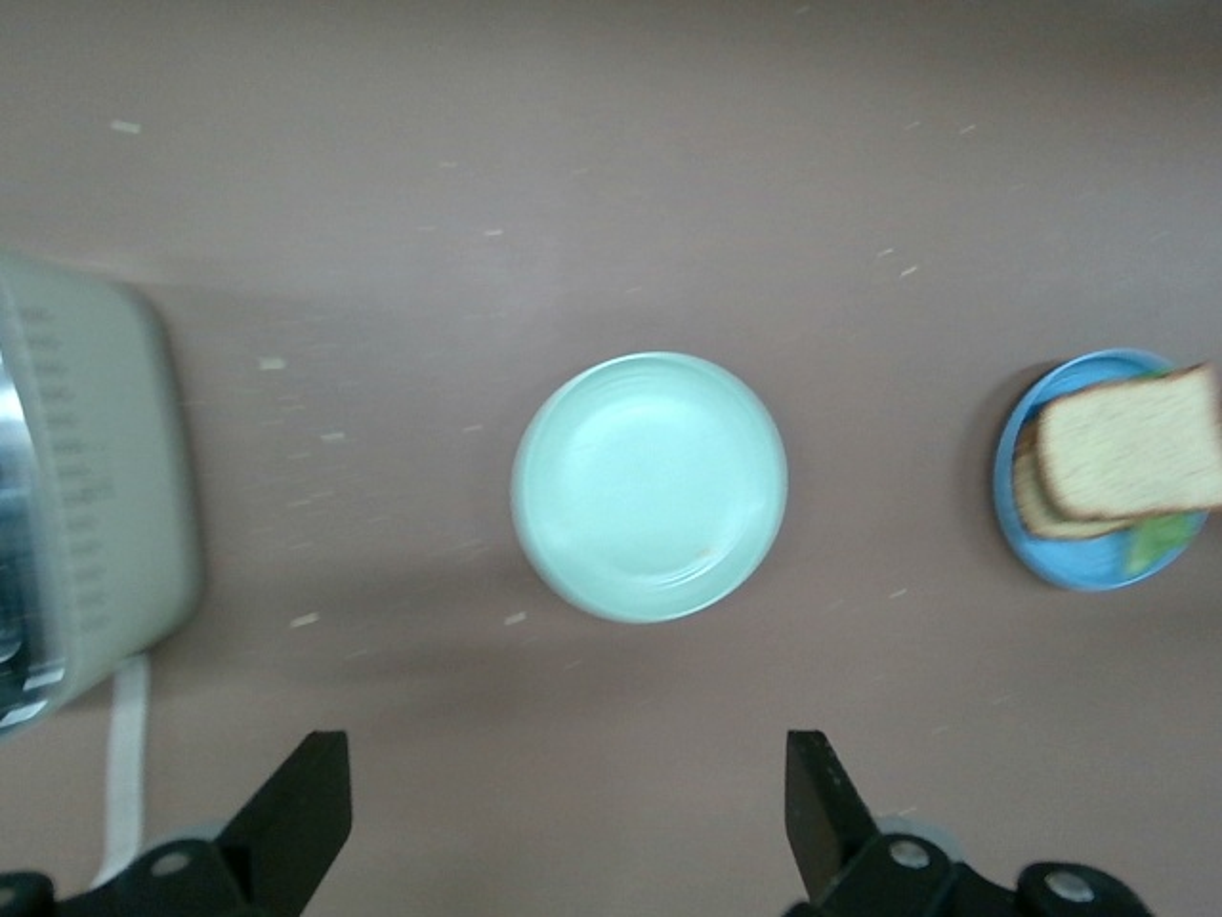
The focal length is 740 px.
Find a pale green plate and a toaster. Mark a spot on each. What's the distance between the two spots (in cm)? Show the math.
Pale green plate: pixel (650, 486), depth ≈ 56.2 cm
Toaster: pixel (86, 509), depth ≈ 37.7 cm
Offset across the image ≈ 29.8 cm
Depth offset = 56.2 − 37.7 = 18.5 cm
Distance = √(offset across the image² + depth offset²) = √(29.8² + 18.5²) = 35.1 cm
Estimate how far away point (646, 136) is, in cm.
54.4
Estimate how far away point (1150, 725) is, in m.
0.658
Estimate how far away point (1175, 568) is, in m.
0.649
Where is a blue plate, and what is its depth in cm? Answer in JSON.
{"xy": [1089, 566], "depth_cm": 62.3}
